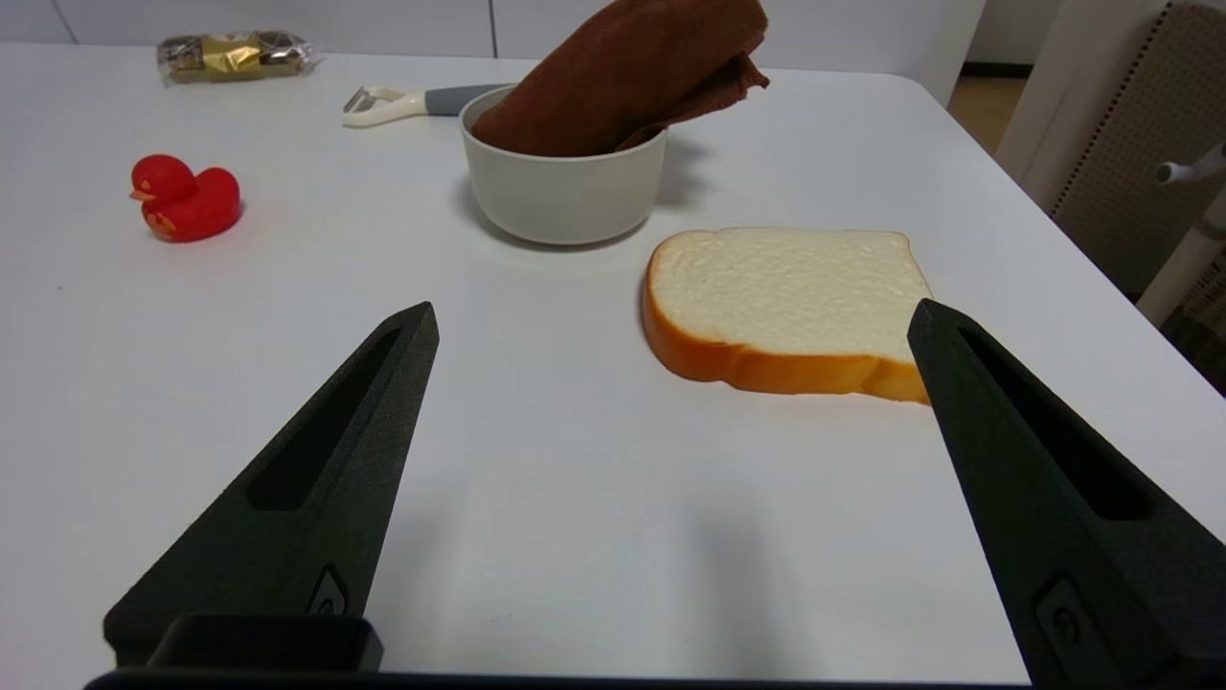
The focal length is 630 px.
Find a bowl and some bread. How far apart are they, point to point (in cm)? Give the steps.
Bowl: at (563, 195), depth ~ 31.1 cm
Bread: at (782, 308), depth ~ 27.4 cm
Gap across the image ~ 11.5 cm
Depth gap = 31.1 - 27.4 = 3.7 cm
Total distance = sqrt(gap across the image**2 + depth gap**2) = sqrt(11.5**2 + 3.7**2) = 12.1 cm
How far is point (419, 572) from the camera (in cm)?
20.1
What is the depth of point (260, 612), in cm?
6.6
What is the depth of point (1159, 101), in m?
1.180
